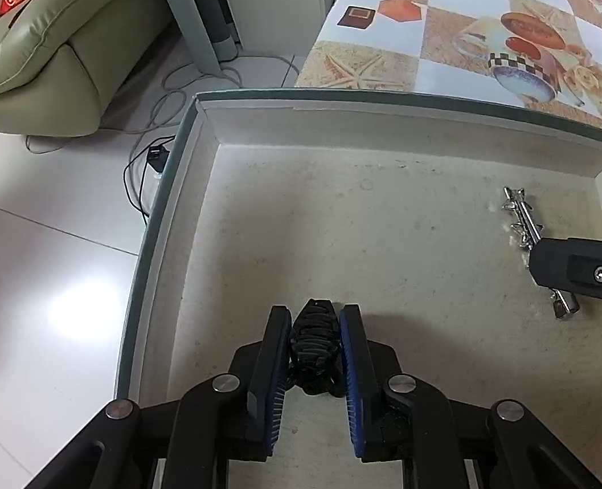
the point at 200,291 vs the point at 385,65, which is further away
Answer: the point at 385,65
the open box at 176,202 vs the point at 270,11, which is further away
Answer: the point at 270,11
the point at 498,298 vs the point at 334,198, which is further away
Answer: the point at 334,198
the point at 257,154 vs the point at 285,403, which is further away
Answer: the point at 257,154
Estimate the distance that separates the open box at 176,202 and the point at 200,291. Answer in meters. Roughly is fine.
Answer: 0.04m
